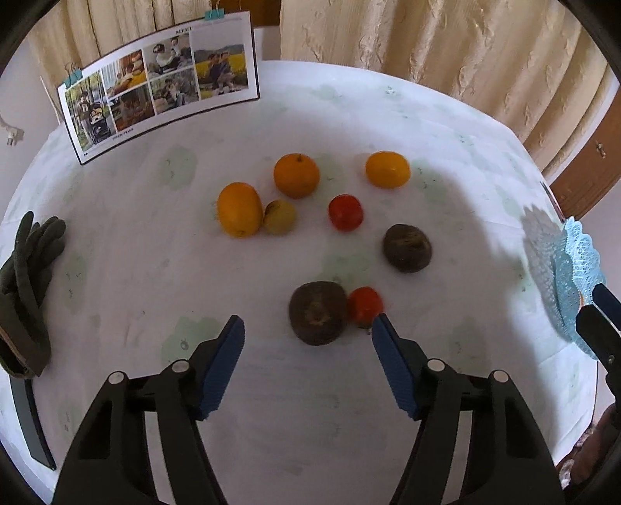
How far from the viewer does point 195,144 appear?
23.1 cm

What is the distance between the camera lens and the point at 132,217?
184 mm

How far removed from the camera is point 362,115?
277 mm

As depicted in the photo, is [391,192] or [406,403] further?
[391,192]

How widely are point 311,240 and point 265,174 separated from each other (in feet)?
0.271

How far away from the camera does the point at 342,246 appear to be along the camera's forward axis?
0.617 feet

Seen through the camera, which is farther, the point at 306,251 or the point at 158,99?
the point at 158,99

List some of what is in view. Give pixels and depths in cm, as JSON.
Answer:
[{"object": "small red fruit", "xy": [364, 306], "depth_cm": 14.8}, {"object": "dark brown fruit", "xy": [317, 312], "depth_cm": 14.0}, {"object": "white tablecloth", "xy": [311, 389], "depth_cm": 14.1}, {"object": "photo calendar", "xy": [159, 82], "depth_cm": 20.2}]

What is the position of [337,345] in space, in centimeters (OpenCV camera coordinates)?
(2.0, 6.1, 15.5)

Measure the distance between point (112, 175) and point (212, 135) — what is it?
0.138 metres

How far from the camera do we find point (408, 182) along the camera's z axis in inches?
8.95

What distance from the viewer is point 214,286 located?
6.50 inches

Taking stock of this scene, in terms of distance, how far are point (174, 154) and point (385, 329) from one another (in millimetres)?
268

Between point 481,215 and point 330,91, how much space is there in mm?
277

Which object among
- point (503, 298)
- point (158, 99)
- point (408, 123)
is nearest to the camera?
point (503, 298)

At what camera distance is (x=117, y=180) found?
0.203 metres

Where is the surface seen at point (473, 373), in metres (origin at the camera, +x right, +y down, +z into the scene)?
(0.140, 0.099, 0.147)

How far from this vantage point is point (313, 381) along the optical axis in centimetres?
14.3
